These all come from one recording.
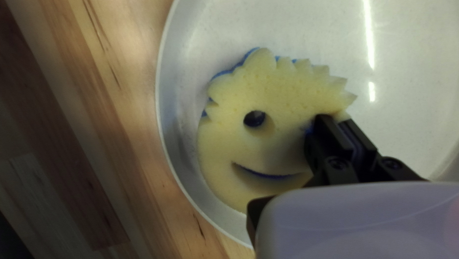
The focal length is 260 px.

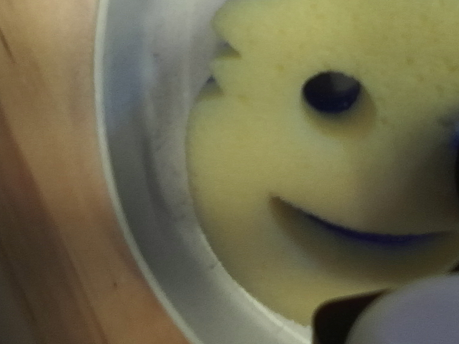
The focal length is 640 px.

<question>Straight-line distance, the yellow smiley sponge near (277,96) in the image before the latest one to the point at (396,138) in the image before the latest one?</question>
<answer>Approximately 123 millimeters.</answer>
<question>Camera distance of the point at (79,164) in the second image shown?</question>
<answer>Approximately 201 millimeters.</answer>
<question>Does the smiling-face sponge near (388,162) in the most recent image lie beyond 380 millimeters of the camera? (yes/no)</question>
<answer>No.</answer>
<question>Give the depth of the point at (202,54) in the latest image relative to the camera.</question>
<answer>Approximately 184 millimeters.</answer>
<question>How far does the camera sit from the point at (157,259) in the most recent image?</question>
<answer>Approximately 189 millimeters.</answer>
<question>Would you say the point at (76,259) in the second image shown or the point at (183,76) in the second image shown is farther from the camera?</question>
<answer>The point at (76,259) in the second image shown.</answer>
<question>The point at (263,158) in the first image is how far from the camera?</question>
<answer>Approximately 157 millimeters.</answer>
